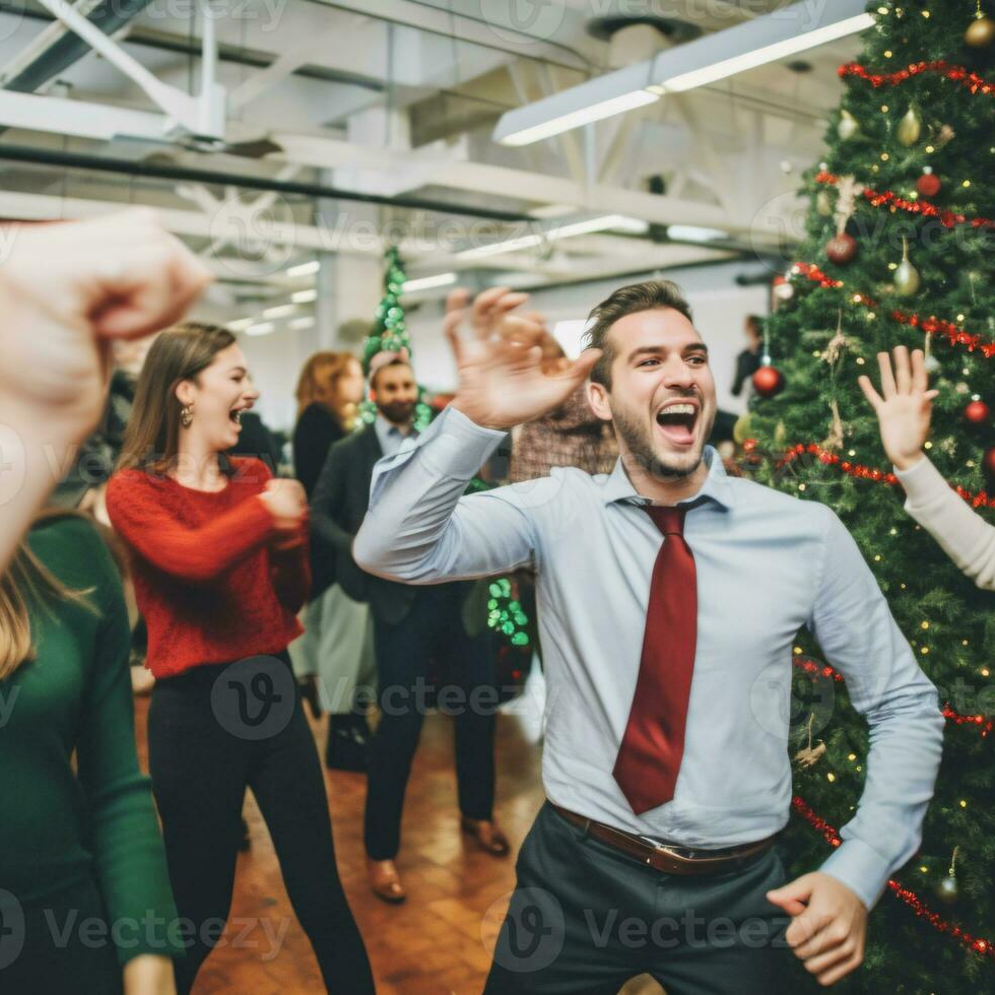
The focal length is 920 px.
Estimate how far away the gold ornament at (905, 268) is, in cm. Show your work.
Opposite edges: (901, 240), (918, 288)
Real span ~ 13.4 cm
Span in pixels = sqrt((918 - 901)**2 + (288 - 240)**2) = 51 px
Depth = focal length * real span / span in pixels = 920 * 13.4 / 51 = 241.7 cm
